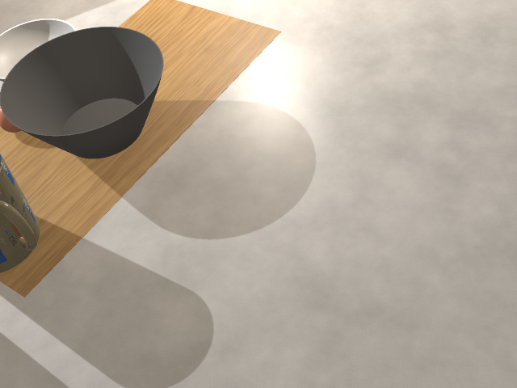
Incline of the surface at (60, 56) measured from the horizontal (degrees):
63
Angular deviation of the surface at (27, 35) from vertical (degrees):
43
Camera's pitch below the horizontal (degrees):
49
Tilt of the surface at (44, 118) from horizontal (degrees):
61
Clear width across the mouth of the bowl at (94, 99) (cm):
17.7
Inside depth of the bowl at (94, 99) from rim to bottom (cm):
7.4
